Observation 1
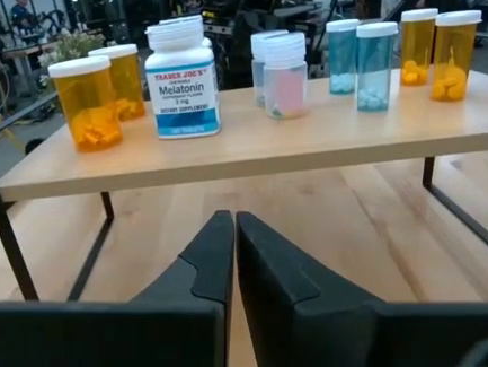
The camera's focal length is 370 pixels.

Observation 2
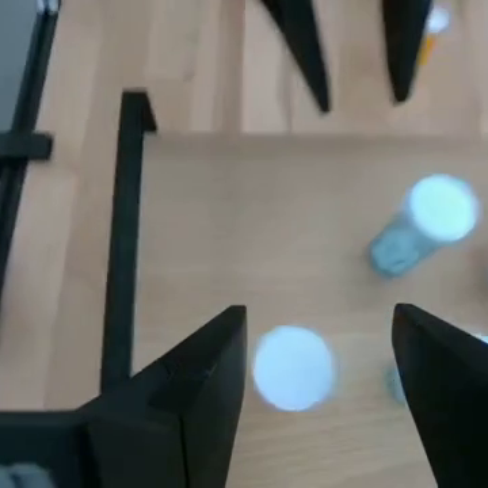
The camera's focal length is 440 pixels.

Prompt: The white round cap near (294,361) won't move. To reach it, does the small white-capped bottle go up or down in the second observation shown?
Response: down

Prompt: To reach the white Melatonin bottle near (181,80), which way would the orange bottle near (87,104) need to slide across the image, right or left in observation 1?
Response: right

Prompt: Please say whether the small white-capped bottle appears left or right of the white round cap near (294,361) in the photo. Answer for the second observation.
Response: right

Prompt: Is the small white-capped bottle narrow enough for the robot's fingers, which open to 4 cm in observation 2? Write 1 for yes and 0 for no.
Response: 1

